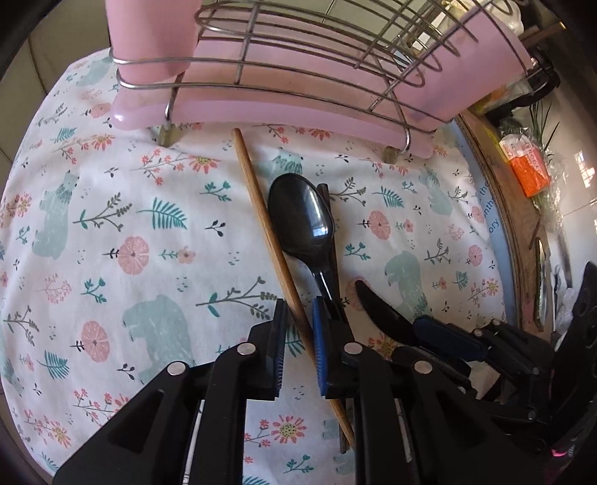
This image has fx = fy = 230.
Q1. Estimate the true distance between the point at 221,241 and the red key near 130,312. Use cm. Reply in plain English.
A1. I don't see a red key.

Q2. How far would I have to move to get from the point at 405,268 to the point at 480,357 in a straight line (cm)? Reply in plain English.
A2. distance from the point at 405,268 to the point at 480,357 is roughly 8.9 cm

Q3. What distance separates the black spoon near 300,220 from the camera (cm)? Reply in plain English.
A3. The range from the camera to the black spoon near 300,220 is 12.9 cm.

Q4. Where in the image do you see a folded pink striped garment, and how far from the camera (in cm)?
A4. I'd need a view that shows the folded pink striped garment, and this one doesn't.

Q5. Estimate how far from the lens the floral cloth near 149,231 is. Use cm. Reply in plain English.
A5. From the look of it, the floral cloth near 149,231 is 10.9 cm from the camera.

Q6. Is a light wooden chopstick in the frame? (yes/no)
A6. yes

